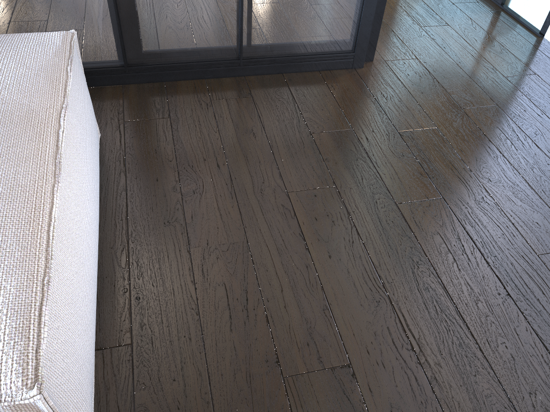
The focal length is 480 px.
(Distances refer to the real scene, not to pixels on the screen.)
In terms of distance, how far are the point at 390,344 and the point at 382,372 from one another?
2.9 inches

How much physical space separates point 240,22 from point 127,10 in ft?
1.25

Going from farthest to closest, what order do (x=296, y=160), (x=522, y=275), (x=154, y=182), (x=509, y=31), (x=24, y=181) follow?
(x=509, y=31) → (x=296, y=160) → (x=154, y=182) → (x=522, y=275) → (x=24, y=181)

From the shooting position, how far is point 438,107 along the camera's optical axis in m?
1.75

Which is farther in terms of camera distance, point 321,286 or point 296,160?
point 296,160

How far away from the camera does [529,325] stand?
1.12 m

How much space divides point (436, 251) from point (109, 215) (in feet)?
2.88

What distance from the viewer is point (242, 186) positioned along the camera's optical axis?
139 cm

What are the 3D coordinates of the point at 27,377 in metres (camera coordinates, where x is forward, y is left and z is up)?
(0.61, 0.32, -0.22)

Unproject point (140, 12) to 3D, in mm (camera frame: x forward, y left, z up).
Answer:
(1579, 446, 654)

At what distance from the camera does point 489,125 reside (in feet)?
5.54

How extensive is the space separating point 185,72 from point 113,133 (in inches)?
15.4

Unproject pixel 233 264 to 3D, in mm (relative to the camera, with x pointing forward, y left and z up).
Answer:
(1189, 104, -139)

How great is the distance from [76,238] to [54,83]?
1.34 ft

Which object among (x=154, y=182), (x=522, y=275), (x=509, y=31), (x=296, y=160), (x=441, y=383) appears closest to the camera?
(x=441, y=383)

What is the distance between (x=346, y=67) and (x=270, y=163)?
26.6 inches

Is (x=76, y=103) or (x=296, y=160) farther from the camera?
(x=296, y=160)

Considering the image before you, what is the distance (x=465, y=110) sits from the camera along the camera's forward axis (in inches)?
68.8

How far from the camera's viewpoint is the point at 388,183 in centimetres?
144

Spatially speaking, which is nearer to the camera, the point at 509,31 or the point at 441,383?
the point at 441,383

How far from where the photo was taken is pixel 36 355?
2.08 ft

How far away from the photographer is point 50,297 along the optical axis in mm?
723

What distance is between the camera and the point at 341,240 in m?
1.27
